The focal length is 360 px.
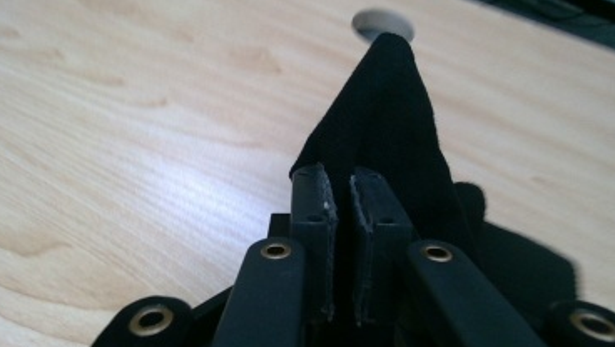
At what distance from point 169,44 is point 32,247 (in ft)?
0.51

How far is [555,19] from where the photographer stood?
5.367ft

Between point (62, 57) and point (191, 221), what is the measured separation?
0.15 meters

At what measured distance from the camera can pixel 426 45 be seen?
0.924 feet

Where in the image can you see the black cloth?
[386, 119]

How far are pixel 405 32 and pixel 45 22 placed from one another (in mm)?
264

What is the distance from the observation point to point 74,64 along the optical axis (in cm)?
23.1

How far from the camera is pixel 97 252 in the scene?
0.542ft

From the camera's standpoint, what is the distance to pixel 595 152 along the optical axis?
23.7 centimetres

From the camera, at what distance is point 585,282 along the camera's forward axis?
183 mm

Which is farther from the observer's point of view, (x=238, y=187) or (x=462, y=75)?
(x=462, y=75)

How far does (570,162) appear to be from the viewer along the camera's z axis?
0.23m

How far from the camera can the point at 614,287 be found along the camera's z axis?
0.602 feet

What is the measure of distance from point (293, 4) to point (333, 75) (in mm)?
86

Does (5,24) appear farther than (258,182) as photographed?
Yes

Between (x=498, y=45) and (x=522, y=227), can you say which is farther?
(x=498, y=45)

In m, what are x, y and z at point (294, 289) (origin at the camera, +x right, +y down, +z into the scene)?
(-0.002, 0.020, 0.060)

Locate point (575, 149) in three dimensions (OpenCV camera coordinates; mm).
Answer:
(175, -16, 237)
